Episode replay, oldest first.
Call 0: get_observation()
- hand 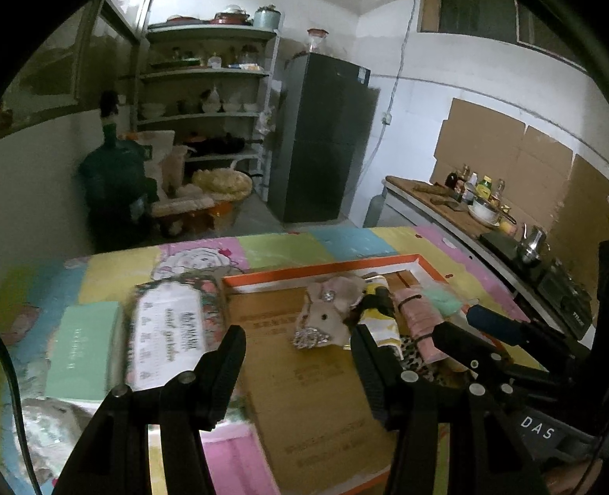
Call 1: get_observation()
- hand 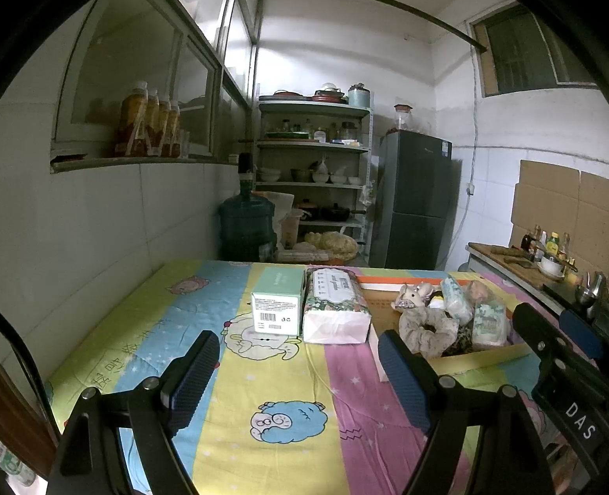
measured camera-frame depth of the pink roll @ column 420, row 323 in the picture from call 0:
214 millimetres
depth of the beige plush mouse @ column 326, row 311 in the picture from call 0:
216 millimetres
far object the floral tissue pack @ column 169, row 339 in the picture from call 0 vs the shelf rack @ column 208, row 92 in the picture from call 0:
the shelf rack
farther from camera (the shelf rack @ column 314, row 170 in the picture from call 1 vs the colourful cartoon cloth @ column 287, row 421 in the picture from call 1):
the shelf rack
